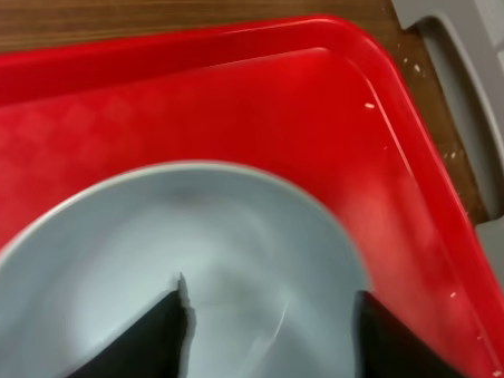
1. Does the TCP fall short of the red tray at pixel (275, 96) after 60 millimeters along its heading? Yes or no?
Yes.
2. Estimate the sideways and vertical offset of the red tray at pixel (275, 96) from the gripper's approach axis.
Right: 3 millimeters, up: 24 millimeters.
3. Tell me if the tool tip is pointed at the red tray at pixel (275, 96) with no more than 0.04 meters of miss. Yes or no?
Yes.
